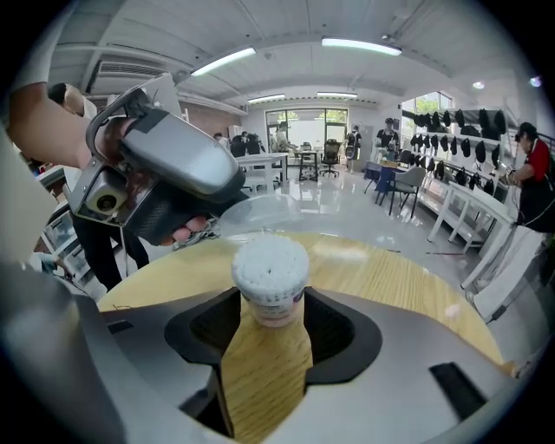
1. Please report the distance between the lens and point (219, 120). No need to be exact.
Looks like 365 cm.
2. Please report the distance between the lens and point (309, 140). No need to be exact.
Looks like 449 cm.
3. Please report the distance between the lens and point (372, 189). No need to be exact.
Looks like 260 cm.
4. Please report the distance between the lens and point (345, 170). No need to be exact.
Looks like 440 cm.
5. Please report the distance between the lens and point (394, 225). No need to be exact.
Looks like 140 cm.
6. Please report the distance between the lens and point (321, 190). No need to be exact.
Looks like 268 cm.
